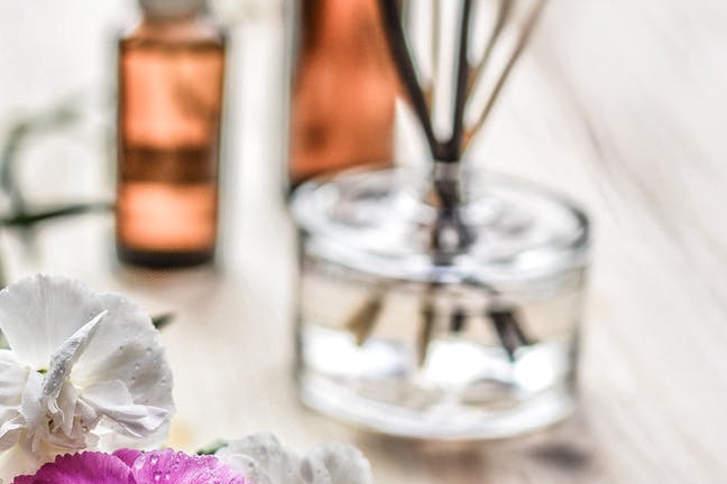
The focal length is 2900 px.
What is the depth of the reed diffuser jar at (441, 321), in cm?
55.7
